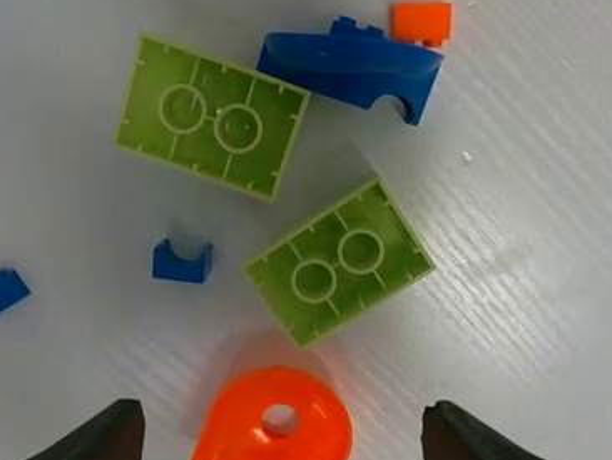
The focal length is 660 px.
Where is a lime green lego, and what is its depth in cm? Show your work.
Location: (219, 119)
Endpoints: (130, 89), (291, 146)
Apparent size = sqrt((291 - 130)^2 + (146 - 89)^2) = 171 px
Actual size: about 4.6 cm
Depth = focal length * actual size / apparent size = 660 * 4.6 / 171 = 17.8 cm
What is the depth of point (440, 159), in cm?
19.9
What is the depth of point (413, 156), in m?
0.199
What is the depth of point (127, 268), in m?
0.213
